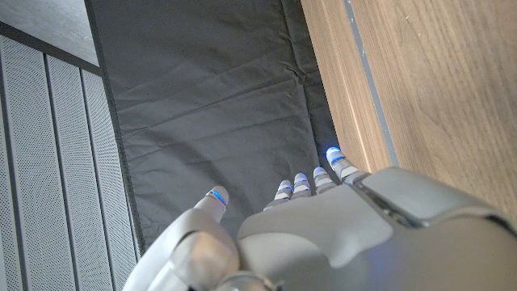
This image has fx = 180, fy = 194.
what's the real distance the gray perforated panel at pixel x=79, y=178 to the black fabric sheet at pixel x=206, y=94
119.7 cm

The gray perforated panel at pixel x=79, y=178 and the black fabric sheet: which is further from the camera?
the gray perforated panel

